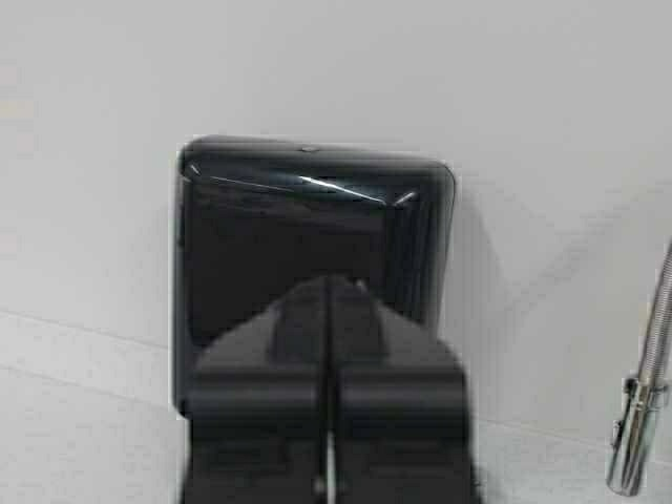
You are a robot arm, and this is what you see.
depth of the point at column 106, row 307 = 103.2 centimeters.
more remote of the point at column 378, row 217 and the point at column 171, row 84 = The point at column 171, row 84.
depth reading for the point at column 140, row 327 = 102.1 centimeters.
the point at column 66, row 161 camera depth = 99.1 centimeters.
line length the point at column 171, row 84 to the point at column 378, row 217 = 38.0 centimeters.
